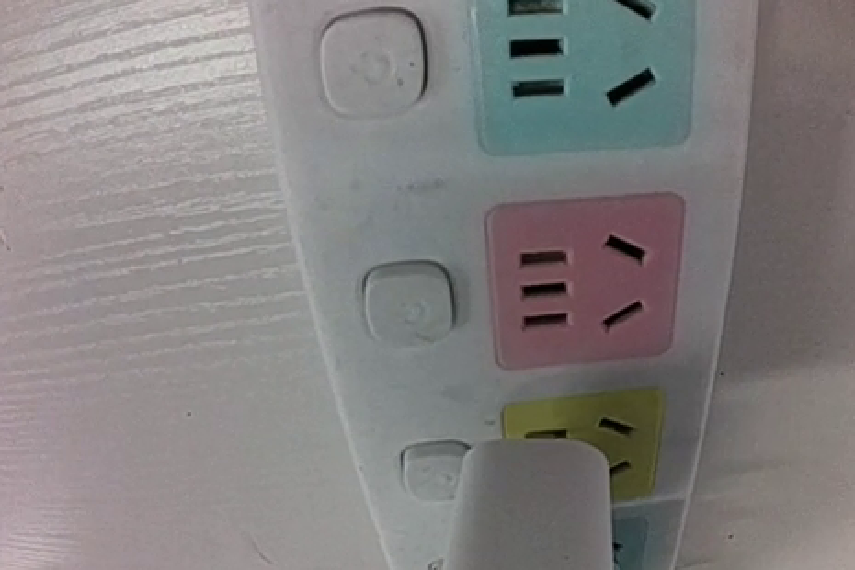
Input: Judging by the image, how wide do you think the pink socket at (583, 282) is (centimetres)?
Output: around 3.3 cm
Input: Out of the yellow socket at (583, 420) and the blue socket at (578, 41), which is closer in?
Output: the blue socket
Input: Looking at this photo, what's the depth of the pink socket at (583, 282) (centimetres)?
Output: around 10.9 cm
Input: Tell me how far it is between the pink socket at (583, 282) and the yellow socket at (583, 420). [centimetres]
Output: around 3.2 cm
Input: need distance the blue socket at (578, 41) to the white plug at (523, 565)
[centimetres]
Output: around 7.7 cm
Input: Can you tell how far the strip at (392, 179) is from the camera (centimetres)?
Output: around 9.5 cm
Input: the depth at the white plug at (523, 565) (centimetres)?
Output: around 8.6 cm
